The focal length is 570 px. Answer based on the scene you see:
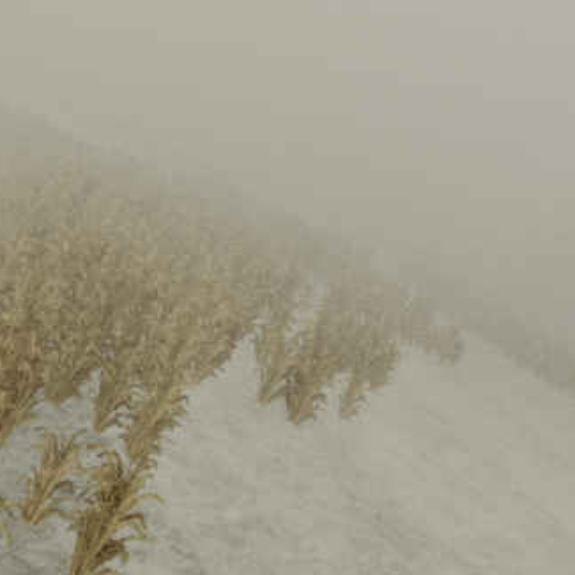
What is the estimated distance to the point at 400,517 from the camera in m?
10.9

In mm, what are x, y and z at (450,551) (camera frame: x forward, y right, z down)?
(10528, 2934, 4633)

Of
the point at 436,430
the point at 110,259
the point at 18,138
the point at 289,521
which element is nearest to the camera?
the point at 289,521

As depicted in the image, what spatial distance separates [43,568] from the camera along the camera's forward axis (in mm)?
6512

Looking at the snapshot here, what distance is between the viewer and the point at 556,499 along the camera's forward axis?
49.0 ft

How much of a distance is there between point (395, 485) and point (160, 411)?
5.79m

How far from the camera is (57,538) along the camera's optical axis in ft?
22.8

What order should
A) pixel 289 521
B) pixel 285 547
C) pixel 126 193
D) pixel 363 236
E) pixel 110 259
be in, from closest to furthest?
pixel 285 547
pixel 289 521
pixel 110 259
pixel 126 193
pixel 363 236

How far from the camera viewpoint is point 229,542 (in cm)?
821

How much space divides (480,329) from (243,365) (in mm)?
23840

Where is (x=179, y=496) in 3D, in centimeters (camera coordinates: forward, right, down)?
(863, -152, 296)

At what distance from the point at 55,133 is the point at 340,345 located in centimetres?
2004

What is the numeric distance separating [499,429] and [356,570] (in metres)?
11.3

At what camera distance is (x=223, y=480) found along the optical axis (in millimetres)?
9482

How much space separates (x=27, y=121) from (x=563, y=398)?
98.8ft

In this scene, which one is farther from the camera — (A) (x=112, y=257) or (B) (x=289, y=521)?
(A) (x=112, y=257)

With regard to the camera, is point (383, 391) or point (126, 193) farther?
point (126, 193)

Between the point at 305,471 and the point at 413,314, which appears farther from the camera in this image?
the point at 413,314

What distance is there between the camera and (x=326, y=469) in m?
11.3

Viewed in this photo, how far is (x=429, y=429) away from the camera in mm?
15826

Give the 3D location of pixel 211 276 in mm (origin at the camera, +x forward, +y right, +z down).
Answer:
(15207, -1978, -342)

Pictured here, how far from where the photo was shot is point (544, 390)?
27.5m
